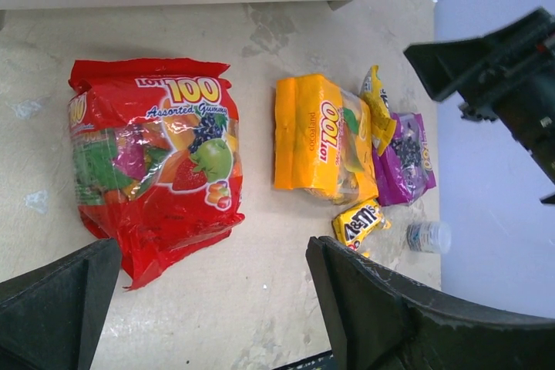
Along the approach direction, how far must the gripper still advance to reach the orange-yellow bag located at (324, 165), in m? 0.179 m.
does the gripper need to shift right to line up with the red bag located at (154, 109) No.
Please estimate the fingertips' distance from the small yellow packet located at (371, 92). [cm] 41.7 cm away.
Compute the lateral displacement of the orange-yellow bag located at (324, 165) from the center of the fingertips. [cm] Roughly 10.7 cm to the right for the orange-yellow bag located at (324, 165).
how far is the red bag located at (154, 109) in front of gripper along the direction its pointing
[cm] 11.0 cm along the approach axis.
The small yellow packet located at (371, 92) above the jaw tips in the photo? Yes.
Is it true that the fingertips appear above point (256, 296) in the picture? Yes.
